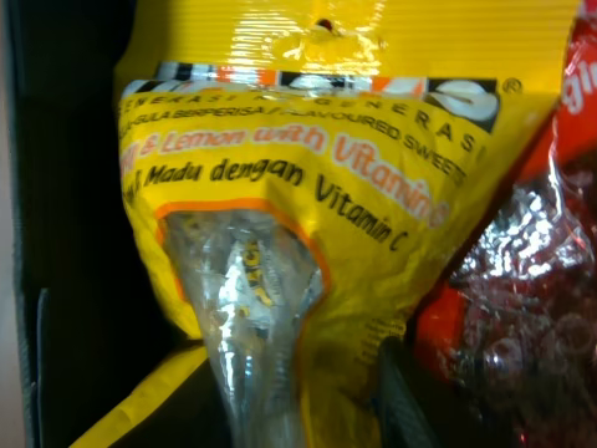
What's the z-distance of the point at (190, 40) from the camera? Answer: Approx. 0.110 m
Estimate depth: the yellow packet located at (322, 162). Answer: Approx. 0.067 m
Along the viewing direction, how far away is the point at (177, 260)? Answer: Approx. 0.076 m
